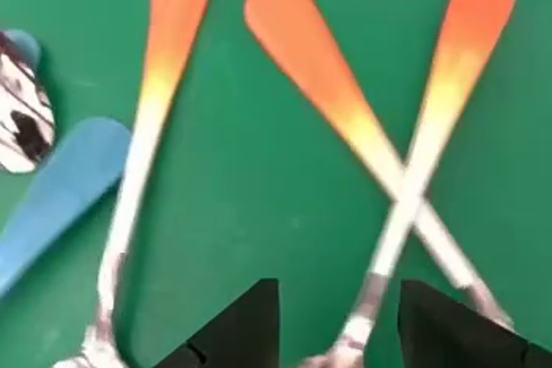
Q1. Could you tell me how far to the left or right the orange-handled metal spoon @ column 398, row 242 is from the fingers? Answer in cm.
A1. About 1.9cm right.

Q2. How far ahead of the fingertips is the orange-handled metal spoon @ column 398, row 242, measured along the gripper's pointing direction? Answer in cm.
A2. 3.2cm or so.

